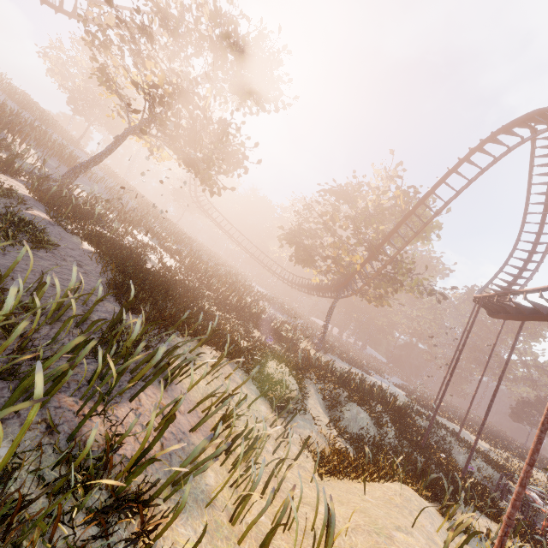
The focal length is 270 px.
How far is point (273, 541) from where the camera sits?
4445 millimetres

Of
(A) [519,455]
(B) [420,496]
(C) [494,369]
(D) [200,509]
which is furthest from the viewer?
(C) [494,369]

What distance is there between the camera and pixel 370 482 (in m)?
8.58

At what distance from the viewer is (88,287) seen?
7.39 m

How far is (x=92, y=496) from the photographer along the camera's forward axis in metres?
2.85

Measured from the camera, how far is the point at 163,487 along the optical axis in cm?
313

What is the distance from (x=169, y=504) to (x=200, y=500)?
705 mm

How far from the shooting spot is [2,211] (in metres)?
8.10

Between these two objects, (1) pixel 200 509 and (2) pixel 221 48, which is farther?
(2) pixel 221 48

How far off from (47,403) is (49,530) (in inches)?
55.9

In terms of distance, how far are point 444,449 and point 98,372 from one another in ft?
75.5

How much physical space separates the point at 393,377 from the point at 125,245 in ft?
223

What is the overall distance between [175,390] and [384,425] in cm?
1262

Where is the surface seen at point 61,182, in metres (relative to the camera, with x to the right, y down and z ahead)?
(-12.13, -5.20, 15.62)

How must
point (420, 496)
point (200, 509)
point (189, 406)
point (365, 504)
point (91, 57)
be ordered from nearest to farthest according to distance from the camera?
1. point (200, 509)
2. point (189, 406)
3. point (365, 504)
4. point (420, 496)
5. point (91, 57)

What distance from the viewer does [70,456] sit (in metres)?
2.78

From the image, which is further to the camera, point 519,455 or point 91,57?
point 519,455

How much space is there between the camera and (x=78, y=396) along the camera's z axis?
3756 mm

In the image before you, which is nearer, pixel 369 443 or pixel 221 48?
pixel 369 443

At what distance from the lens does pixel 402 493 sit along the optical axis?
8.15 meters

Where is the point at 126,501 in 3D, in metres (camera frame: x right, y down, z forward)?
(-1.57, 2.42, 2.91)

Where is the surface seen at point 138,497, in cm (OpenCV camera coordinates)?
(-151, 248, 304)

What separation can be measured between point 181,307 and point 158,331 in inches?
106
